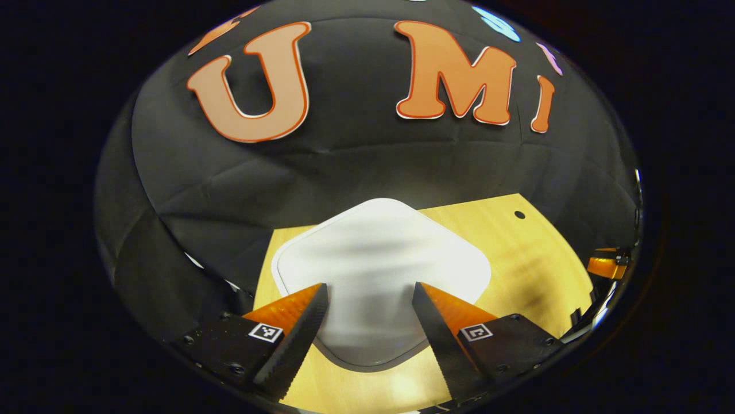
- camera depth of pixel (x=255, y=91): 25.0 centimeters
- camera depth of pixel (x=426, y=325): 9.7 centimeters
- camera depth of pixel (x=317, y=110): 32.1 centimeters
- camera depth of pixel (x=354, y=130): 38.1 centimeters
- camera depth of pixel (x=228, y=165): 37.9 centimeters
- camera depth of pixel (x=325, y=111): 32.8 centimeters
